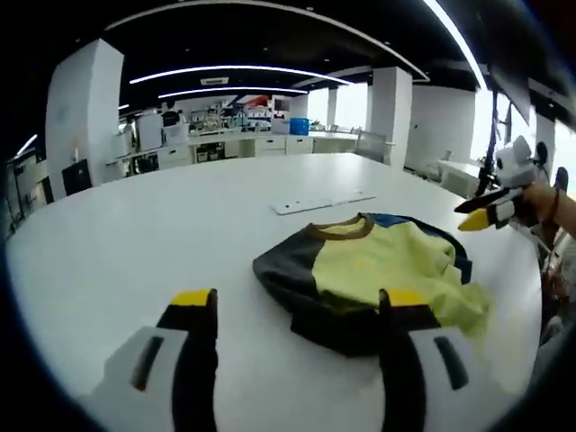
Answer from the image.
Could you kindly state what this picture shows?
The picture shows a wide-angle view of a rumpled, multicoloured garment on a white table in front of a gripper in an indoor workspace.

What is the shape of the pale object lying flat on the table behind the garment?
It is a long, thin, straight strip.

How far does the white table at (135,234) lie from the point of view of this shot in cm?
28.1 centimeters.

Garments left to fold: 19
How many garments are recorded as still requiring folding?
19 garments

In this image, which is closer: point (366,165) or the crumpled shirt at (369,265)?
The crumpled shirt at (369,265).

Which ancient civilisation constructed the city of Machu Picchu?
Machu Picchu was constructed by the Inca civilisation.

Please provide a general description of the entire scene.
A crumpled garment with yellow and dark sections lies on a large white table, with gripper jaws with yellow tips visible in the foreground. Another gripper-like device with a yellow tip appears at the right. The background shows a bright indoor workspace with counters, white pillars and long ceiling lights.

For this image, determine the depth of the thin white strip at (319,202). (in cm)
44.9 centimeters.

